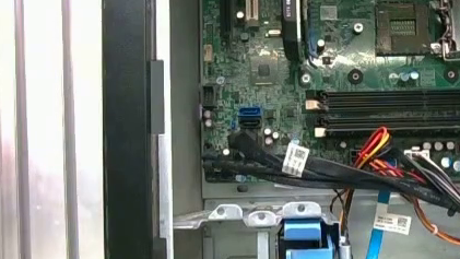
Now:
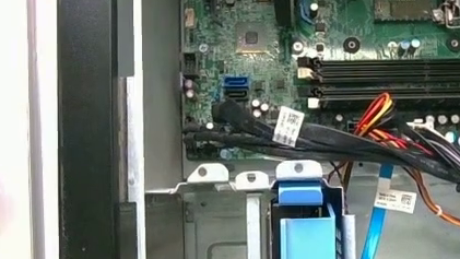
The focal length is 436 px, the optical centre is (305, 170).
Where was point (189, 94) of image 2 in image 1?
[208, 123]
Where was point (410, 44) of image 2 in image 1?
[409, 76]
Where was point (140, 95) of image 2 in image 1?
[169, 147]
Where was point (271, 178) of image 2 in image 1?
[278, 216]
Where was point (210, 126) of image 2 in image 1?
[226, 152]
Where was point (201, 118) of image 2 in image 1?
[218, 144]
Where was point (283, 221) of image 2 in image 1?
[288, 252]
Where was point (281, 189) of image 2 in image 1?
[286, 226]
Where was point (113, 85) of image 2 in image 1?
[147, 141]
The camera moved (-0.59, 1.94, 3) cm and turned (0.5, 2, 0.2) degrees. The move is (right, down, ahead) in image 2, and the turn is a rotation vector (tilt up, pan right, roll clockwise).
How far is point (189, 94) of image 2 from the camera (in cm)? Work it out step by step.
In image 1: (208, 123)
Lens distortion: small
Without the rotation = (208, 123) rotated by (-0.5, -2, -0.2) degrees = (192, 127)
Disparity in y = 127 − 94 = 33 px
Pixels from centre = 127 − 170 = -43 px
Depth = (focal length × move down − pixels from centre × move ahead) / disparity = (436 × 1.94 − (-43) × 3) / 33 = (845.84 − (-129)) / 33 = 974.84 / 33 = 29.5 cm
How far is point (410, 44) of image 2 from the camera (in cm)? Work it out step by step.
In image 1: (409, 76)
Lens distortion: small
Without the rotation = (409, 76) rotated by (-0.5, -2, -0.2) degrees = (393, 80)
Disparity in y = 80 − 44 = 36 px
Pixels from centre = 80 − 170 = -90 px
Depth = (focal length × move down − pixels from centre × move ahead) / disparity = (436 × 1.94 − (-90) × 3) / 36 = (845.84 − (-270)) / 36 = 1115.84 / 36 = 31.0 cm
